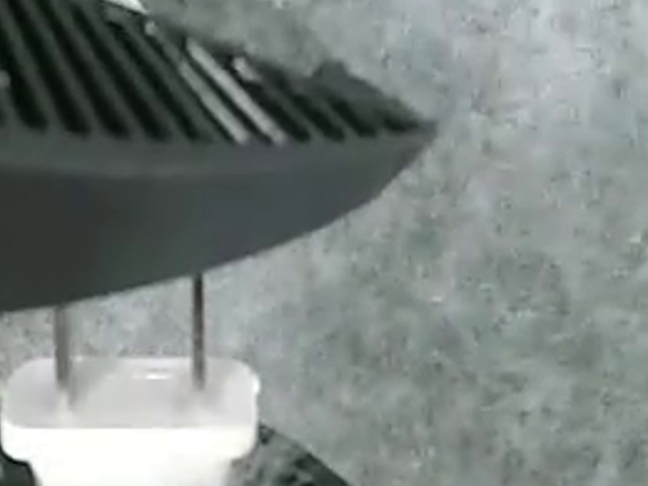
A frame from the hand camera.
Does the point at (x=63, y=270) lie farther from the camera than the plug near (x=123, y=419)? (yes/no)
No.

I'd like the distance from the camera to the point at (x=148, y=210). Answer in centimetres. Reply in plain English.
Seen from the camera, the point at (x=148, y=210) lies at a depth of 8.4 cm.

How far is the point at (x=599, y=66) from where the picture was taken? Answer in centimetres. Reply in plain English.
From the viewpoint of this photo, the point at (x=599, y=66) is 23.8 cm away.

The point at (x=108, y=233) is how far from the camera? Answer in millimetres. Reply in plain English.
The estimated depth of the point at (x=108, y=233) from the camera is 83 mm.

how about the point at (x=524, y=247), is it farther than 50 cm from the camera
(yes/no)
No.

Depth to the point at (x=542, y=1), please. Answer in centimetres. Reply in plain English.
Along the camera's viewing axis, the point at (x=542, y=1) is 23.3 cm out.

